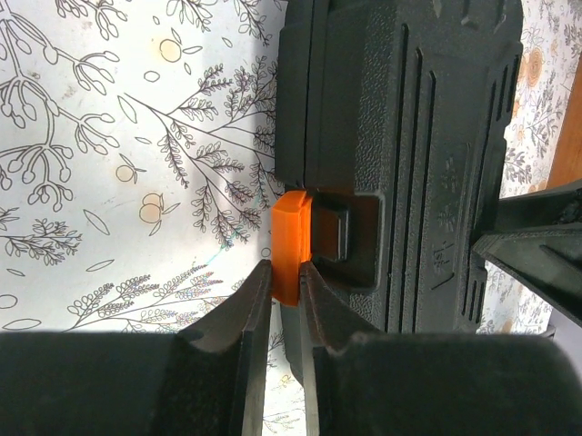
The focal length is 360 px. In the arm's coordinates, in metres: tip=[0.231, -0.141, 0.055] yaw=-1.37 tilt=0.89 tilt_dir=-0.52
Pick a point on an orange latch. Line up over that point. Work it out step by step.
Orange latch: at (292, 211)
Spot straight below the gripper: (228, 240)
Error right in the picture ~ -0.005 m, after correcting for the viewing angle (in raw pixels, the point is right of the landing spot)
Error up in the picture ~ 0.026 m
Picture right, in the arm's axes = (cos(yaw), sin(yaw)) = (cos(-1.37), sin(-1.37)) = (0.199, -0.980)
Picture up, in the arm's axes = (-sin(yaw), cos(yaw)) = (0.980, 0.199)
Move = error right * picture right + error up * picture up = -0.005 * (0.199, -0.980) + 0.026 * (0.980, 0.199) = (0.024, 0.010) m
Goal = tip + move = (0.231, -0.141) + (0.024, 0.010) = (0.255, -0.131) m
Distance to move = sqrt(0.024**2 + 0.010**2) = 0.026 m
Lined up already (within 0.02 m)? 0.026 >= 0.02, so no
